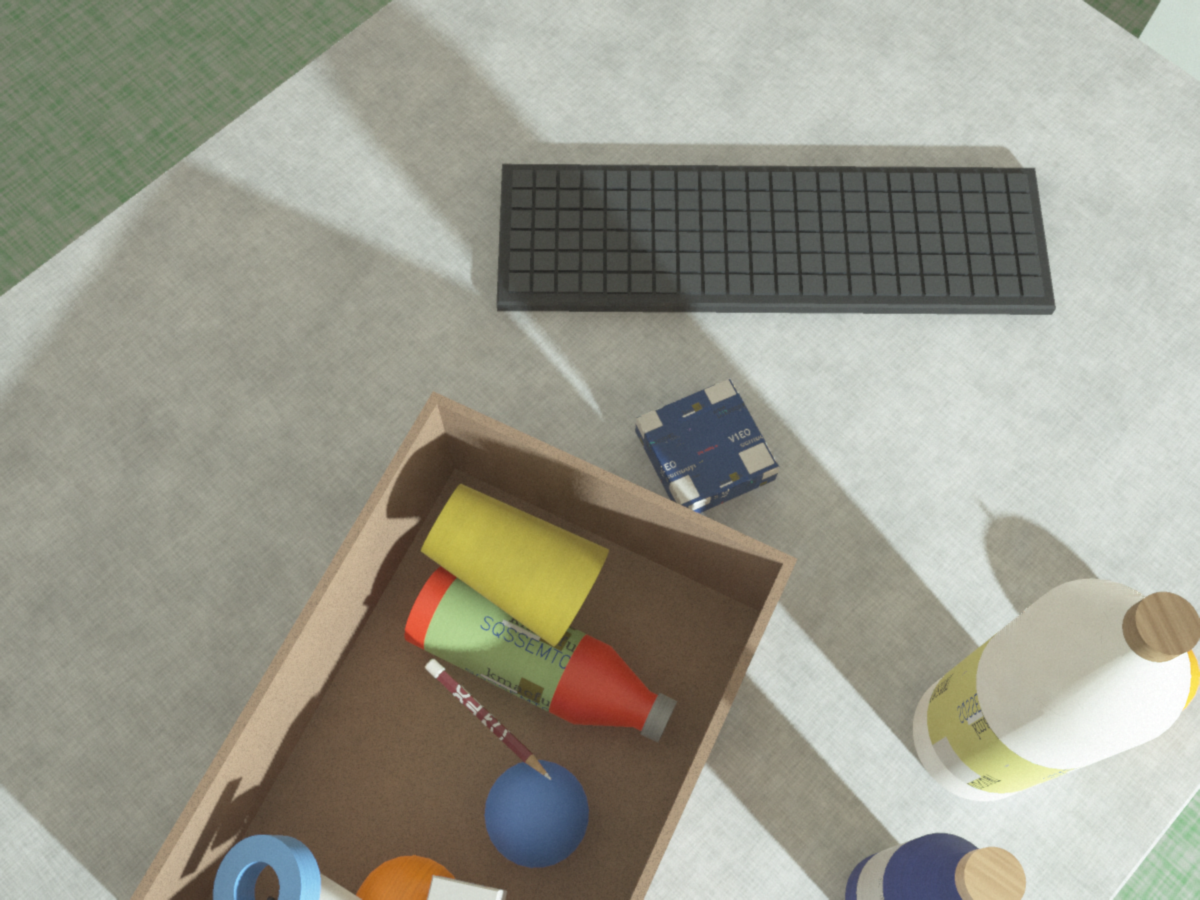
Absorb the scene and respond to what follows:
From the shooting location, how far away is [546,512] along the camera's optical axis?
0.92m

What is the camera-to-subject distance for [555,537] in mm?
798

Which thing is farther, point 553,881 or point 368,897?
point 553,881

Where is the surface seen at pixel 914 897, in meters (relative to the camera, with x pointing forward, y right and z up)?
(0.679, 0.169, -0.241)

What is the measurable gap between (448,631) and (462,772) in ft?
0.33

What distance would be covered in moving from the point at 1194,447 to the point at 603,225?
1.577 feet

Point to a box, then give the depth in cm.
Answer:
(706,448), 91.6 cm

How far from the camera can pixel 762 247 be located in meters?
0.99

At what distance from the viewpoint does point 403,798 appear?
847mm

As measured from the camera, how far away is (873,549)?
3.009 ft

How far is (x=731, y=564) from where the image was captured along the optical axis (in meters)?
0.83

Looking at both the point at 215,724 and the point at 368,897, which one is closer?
the point at 368,897

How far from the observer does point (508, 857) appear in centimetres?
79.4

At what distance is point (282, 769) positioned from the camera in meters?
0.85

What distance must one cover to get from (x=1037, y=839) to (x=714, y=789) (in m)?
0.22

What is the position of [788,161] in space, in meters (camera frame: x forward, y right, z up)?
(1.042, 0.156, 0.238)

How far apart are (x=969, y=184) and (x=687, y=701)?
0.48m

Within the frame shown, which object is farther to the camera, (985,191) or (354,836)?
(985,191)

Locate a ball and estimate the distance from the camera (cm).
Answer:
(536, 814), 77.9 cm
